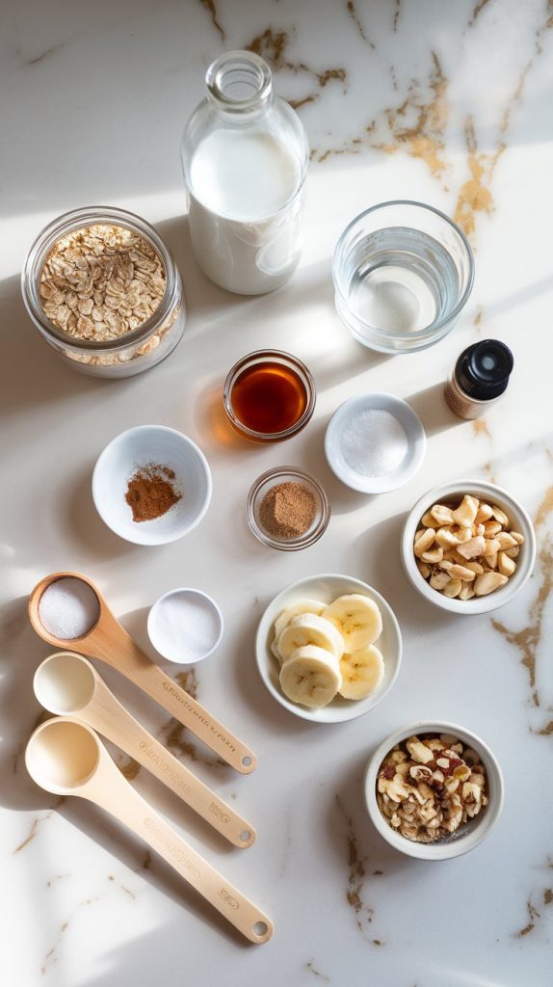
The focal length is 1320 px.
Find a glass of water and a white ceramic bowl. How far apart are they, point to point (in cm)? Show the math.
Glass of water: at (401, 277), depth ≈ 78.3 cm
White ceramic bowl: at (329, 594), depth ≈ 76.9 cm
Difference in the image plane ≈ 19.3 cm
Depth difference = 78.3 - 76.9 = 1.4 cm
Straight-line distance = √(difference in the image plane² + depth difference²) = √(19.3² + 1.4²) = 19.4 cm
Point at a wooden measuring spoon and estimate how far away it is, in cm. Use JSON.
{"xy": [108, 787], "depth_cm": 74.7}
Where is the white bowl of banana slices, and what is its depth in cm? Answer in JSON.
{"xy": [329, 649], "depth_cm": 74.2}
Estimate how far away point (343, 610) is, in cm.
75.3
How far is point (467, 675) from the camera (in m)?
0.777
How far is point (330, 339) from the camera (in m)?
0.786
